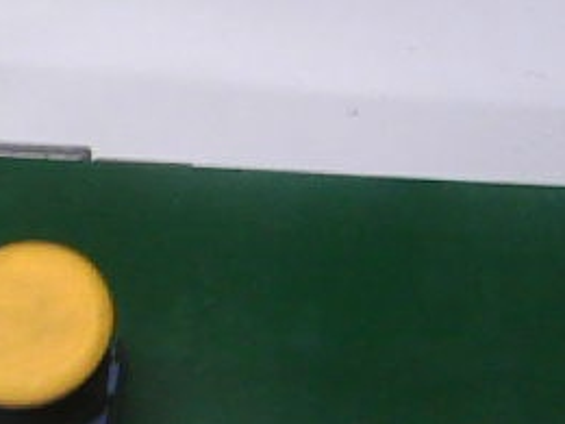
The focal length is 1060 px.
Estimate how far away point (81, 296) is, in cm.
25.5
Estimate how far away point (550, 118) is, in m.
0.444
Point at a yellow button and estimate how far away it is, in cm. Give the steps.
Location: (29, 309)
Opposite edges: (27, 242), (27, 405)
Apparent size = 405 - 242 = 163 px
Actual size ~ 3.8 cm
Depth = focal length * actual size / apparent size = 1060 * 3.8 / 163 = 24.7 cm
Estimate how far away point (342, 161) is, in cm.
42.5
